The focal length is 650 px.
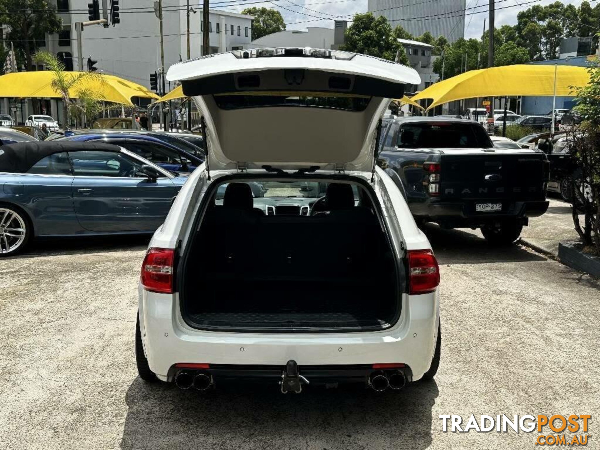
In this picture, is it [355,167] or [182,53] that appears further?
[182,53]

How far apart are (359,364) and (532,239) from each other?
696 centimetres

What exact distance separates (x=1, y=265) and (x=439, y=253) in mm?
5698

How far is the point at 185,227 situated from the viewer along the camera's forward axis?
389cm

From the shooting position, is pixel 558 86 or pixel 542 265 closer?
pixel 542 265

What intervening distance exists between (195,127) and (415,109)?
23028mm

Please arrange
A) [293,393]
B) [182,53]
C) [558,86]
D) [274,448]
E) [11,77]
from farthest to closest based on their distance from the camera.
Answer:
[182,53] → [11,77] → [558,86] → [293,393] → [274,448]

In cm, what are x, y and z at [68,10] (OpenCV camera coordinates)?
(-2287, -2119, 6375)

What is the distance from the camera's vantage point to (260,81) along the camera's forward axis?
3666mm

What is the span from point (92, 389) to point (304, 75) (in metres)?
2.52

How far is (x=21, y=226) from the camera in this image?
27.7ft

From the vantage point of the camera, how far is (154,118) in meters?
64.8

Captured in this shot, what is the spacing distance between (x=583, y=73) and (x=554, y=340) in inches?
541

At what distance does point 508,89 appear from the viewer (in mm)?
15938

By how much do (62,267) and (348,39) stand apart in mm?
61387

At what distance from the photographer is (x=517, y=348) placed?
204 inches

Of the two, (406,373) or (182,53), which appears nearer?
(406,373)

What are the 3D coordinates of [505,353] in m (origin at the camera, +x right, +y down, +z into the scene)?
(1.61, 1.01, 5.08)

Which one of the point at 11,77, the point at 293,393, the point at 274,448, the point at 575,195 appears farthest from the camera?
the point at 11,77

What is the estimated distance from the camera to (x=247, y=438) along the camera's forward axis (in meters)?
3.70

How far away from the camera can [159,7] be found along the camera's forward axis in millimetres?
38906

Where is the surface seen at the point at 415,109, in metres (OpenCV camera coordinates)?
(9.25, -9.23, 51.72)

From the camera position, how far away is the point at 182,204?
13.2 ft
